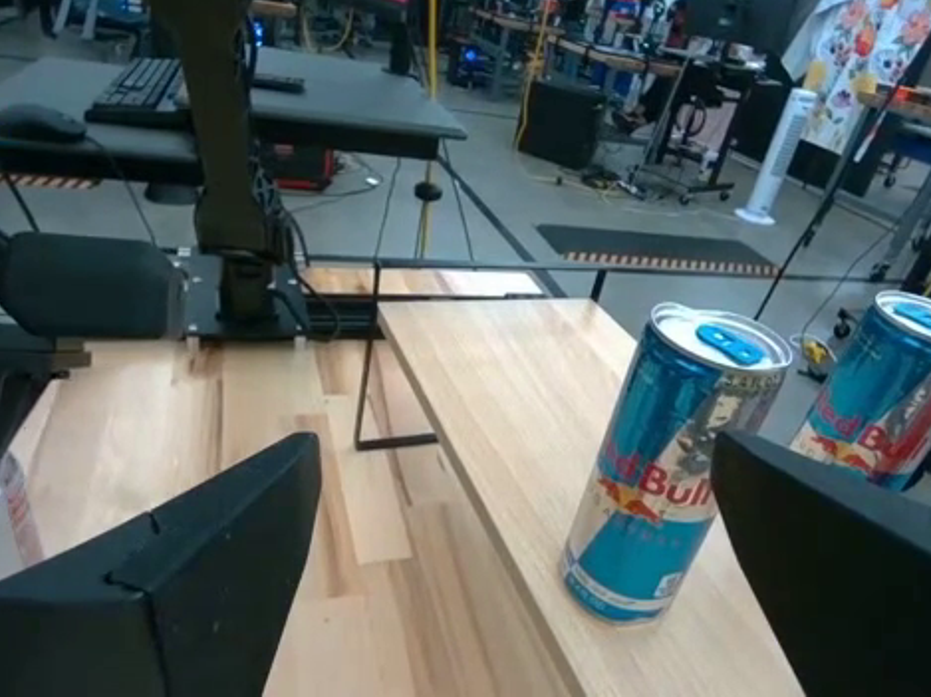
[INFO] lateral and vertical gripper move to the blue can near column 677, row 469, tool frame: 6.9cm right; 7.1cm down
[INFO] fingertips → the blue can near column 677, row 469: 14.9cm
